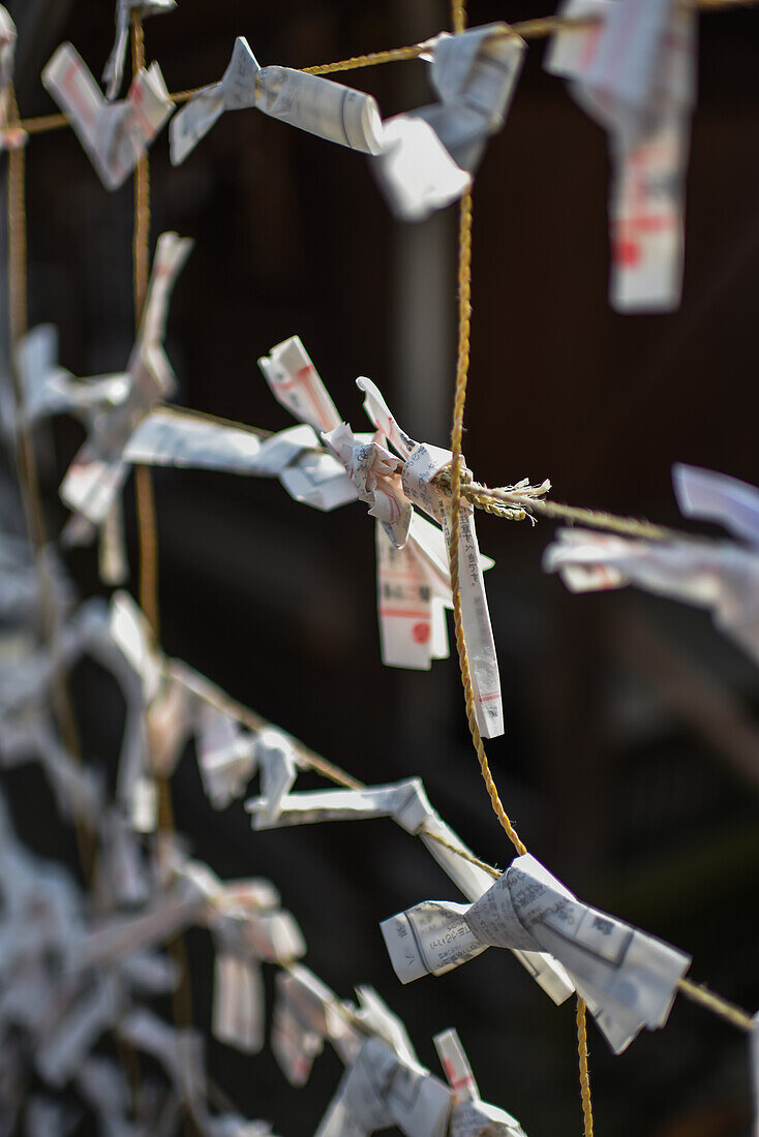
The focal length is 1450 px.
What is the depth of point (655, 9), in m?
0.378
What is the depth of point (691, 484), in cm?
39.9
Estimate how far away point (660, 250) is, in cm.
38.1
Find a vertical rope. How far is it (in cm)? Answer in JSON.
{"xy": [456, 589], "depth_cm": 45.7}
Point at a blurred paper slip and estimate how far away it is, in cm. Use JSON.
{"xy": [420, 826], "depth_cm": 51.4}
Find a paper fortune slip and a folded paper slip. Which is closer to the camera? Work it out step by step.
Paper fortune slip: pixel (402, 527), depth: about 48.8 cm
Folded paper slip: pixel (554, 930), depth: about 44.3 cm
Comparison: 44.3 < 48.8
Closer to the camera: folded paper slip
